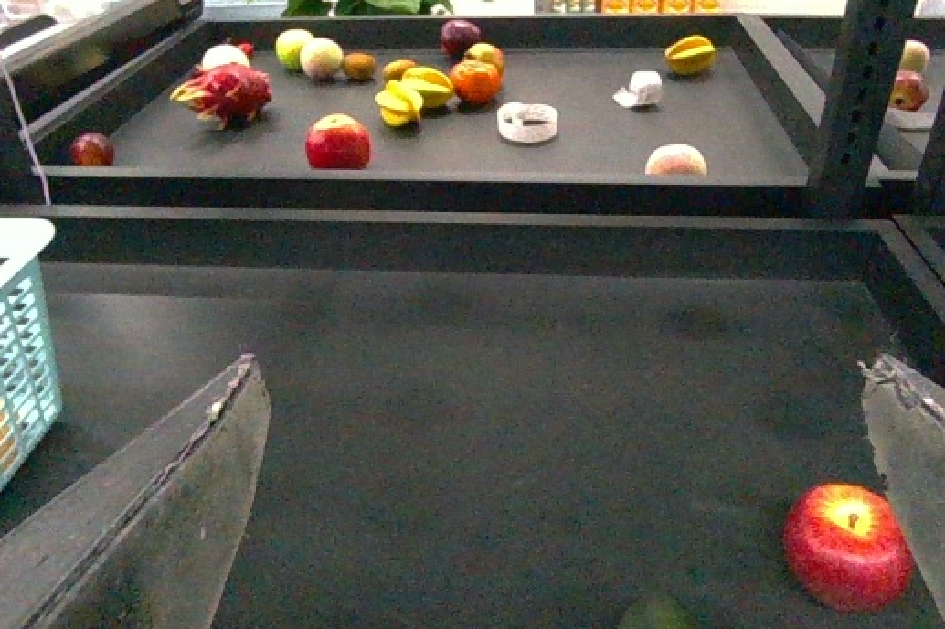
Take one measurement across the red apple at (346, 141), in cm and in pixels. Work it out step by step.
Real size ≈ 9.3 cm
Edge pixels: (306, 141), (370, 141)
Size in the image = 370 − 306 = 64 px
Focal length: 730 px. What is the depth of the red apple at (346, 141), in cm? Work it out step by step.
Distance = focal length × real size ÷ size in the image = 730 × 9.3 ÷ 64 = 106.1 cm
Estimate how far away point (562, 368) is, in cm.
72.1
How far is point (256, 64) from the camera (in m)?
1.539
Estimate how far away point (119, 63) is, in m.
1.406
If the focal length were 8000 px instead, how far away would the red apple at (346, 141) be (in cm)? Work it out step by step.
Distance = focal length × real size ÷ size in the image = 8000 × 9.3 ÷ 64 = 1162.5 cm
